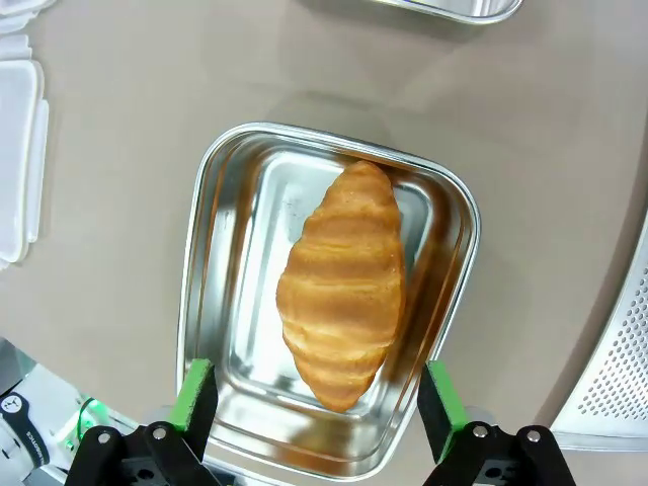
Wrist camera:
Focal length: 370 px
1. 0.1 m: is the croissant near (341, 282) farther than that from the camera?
yes
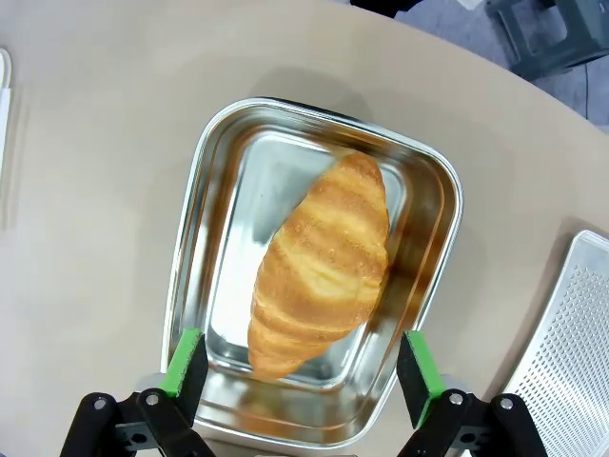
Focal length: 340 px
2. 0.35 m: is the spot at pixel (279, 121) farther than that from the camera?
no
